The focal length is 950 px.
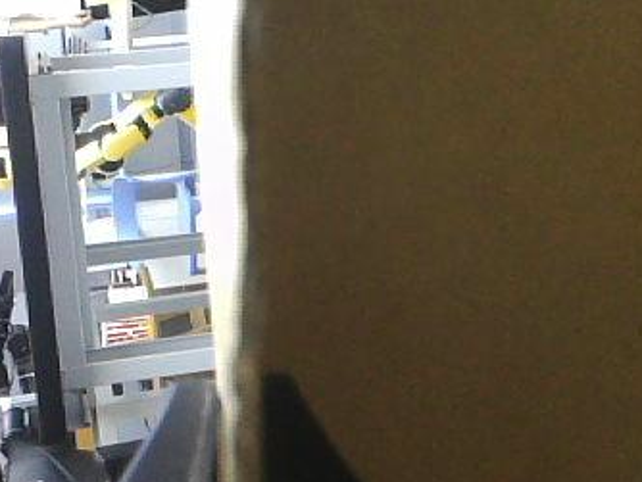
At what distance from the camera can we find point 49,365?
1.794 meters

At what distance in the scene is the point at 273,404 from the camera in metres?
0.108

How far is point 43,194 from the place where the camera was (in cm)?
166.4

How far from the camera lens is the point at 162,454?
96 millimetres

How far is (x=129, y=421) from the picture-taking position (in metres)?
2.048

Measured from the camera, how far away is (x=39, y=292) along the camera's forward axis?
5.687 ft

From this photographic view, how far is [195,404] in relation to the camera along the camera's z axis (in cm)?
10.7

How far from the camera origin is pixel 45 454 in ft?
5.854

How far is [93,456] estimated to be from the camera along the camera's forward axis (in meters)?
1.787
